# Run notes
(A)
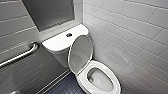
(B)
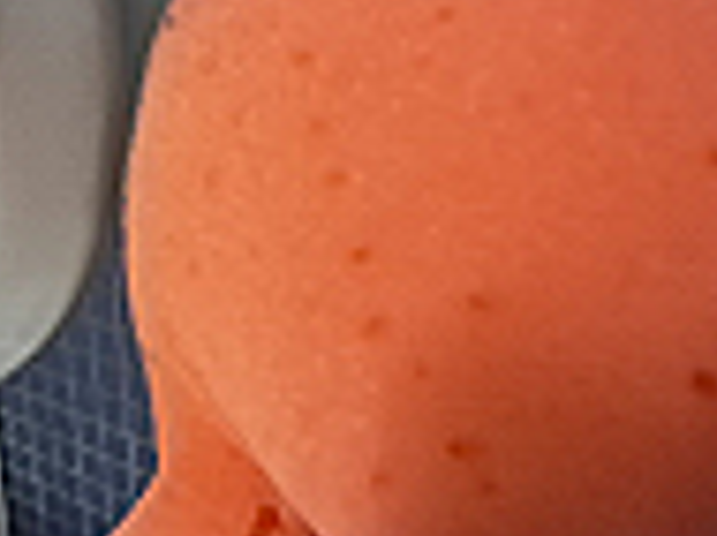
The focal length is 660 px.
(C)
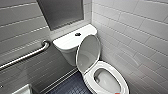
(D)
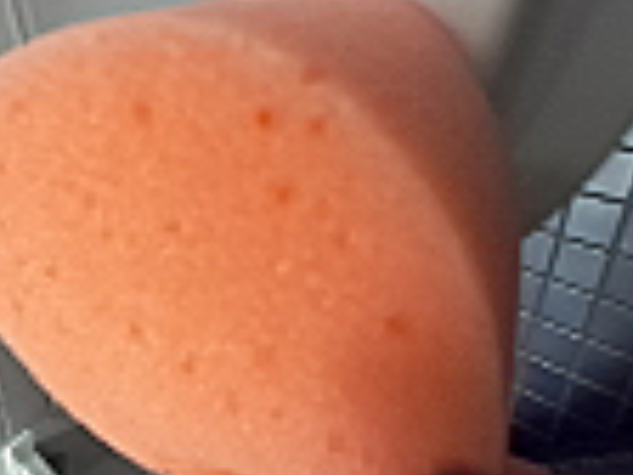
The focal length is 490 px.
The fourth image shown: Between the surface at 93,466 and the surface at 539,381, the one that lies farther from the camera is the surface at 93,466.
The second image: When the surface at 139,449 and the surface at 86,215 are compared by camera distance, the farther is the surface at 139,449.
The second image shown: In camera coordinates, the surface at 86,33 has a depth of 18.5 cm.
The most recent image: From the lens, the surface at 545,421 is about 60.4 cm away.
